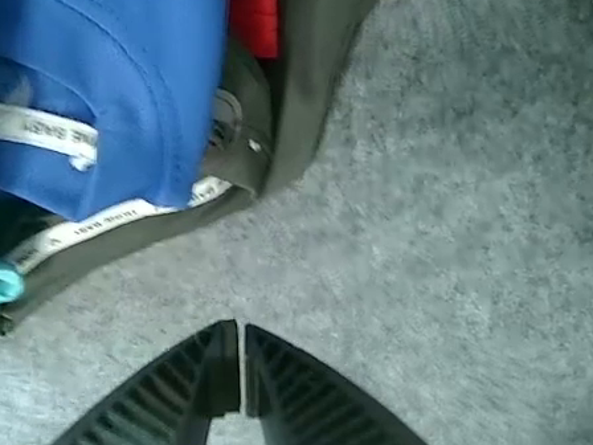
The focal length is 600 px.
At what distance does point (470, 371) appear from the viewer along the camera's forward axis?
0.24 metres

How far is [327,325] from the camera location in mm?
246

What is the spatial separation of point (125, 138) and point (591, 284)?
177mm

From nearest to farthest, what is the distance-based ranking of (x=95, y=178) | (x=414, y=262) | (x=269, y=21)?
(x=95, y=178), (x=269, y=21), (x=414, y=262)

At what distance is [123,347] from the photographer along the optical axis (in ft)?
0.86

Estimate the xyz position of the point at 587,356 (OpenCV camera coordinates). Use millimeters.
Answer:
(111, 52, 233)

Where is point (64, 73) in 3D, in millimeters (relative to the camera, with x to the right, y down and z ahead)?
(-65, -41, 165)

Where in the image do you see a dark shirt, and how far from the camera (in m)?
[315, 36], 0.215 m

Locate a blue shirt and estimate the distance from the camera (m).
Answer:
(105, 36), 0.165 m

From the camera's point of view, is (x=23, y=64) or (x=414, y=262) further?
(x=414, y=262)

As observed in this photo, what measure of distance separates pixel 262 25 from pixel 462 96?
78 mm

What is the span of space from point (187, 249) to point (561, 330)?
0.15 metres

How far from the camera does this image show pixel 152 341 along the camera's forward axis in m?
0.26

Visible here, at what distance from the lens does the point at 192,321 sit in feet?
0.84

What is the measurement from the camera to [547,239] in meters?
0.23

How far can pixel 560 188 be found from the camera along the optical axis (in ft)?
0.74

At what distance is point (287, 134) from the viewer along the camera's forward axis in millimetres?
224

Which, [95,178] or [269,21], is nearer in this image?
[95,178]

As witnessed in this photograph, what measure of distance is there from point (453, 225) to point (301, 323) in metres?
0.07
